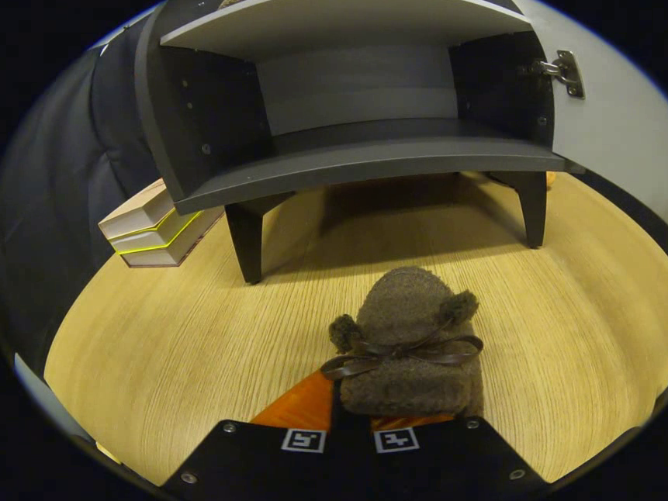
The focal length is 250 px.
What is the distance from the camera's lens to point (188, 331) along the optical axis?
206mm

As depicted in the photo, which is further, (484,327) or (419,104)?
(419,104)

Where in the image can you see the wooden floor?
[155,343]

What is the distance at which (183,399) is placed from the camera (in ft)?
0.478

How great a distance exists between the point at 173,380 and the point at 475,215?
0.374 meters

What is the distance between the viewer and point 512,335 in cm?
14.0

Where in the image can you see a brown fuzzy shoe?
(407, 336)

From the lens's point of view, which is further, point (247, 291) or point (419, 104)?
point (419, 104)

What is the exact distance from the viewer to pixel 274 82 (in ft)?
1.030

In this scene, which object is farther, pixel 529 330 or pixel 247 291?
pixel 247 291

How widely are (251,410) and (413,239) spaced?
9.06 inches

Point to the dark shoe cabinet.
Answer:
(357, 160)

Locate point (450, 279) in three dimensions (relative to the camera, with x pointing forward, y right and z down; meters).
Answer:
(0.198, 0.098, 0.028)

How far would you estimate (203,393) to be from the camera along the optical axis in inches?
5.90

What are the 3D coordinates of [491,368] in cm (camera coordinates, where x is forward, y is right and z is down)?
(12.6, 10.3, 8.9)

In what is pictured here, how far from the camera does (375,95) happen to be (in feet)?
1.092

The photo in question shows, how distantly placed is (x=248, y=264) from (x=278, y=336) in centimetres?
8.7

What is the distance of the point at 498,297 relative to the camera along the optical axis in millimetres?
170

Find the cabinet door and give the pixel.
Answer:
(628, 141)

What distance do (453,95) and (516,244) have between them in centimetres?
31.5

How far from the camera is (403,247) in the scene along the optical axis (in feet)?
0.807
